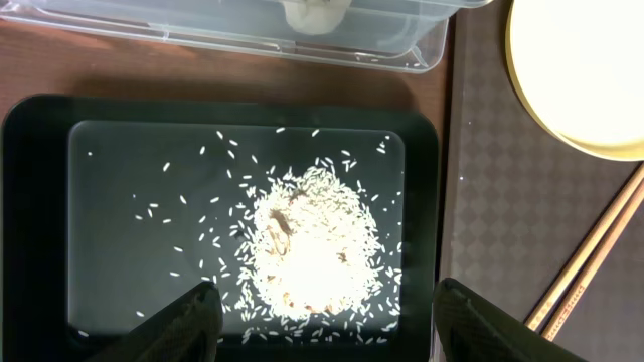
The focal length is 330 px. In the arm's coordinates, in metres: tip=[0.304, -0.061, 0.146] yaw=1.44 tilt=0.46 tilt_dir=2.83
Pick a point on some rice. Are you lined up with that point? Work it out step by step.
Rice: at (303, 252)
Going straight down, the gripper lands at: (304, 226)
Gap right in the picture ~ 0.000 m
Gap up in the picture ~ -0.020 m
Picture right, in the arm's axes = (cos(yaw), sin(yaw)) = (cos(1.44), sin(1.44)) = (0.130, 0.991)
Picture up, in the arm's axes = (-sin(yaw), cos(yaw)) = (-0.991, 0.130)
Move = gap right * picture right + gap up * picture up = 0.000 * (0.130, 0.991) + (-0.020) * (-0.991, 0.130) = (0.020, -0.003) m
Goal = tip + move = (0.304, -0.061) + (0.020, -0.003) = (0.324, -0.064) m
Length of the move = sqrt(0.020**2 + (-0.003)**2) = 0.02022 m
Lined up (within 0.02 m)? 0.02022 >= 0.02, so no
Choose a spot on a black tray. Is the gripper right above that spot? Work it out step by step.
Black tray: at (40, 202)
Going straight down, the gripper lands at: (304, 226)
Gap right in the picture ~ -0.175 m
Gap up in the picture ~ 0.018 m
Picture right, in the arm's axes = (cos(yaw), sin(yaw)) = (cos(1.44), sin(1.44)) = (0.130, 0.991)
Picture up, in the arm's axes = (-sin(yaw), cos(yaw)) = (-0.991, 0.130)
Move = gap right * picture right + gap up * picture up = -0.175 * (0.130, 0.991) + 0.018 * (-0.991, 0.130) = (-0.041, -0.171) m
Goal = tip + move = (0.304, -0.061) + (-0.041, -0.171) = (0.263, -0.232) m
Length of the move = sqrt((-0.041)**2 + (-0.171)**2) = 0.176 m
Lined up (within 0.02 m)? 0.176 >= 0.02, so no
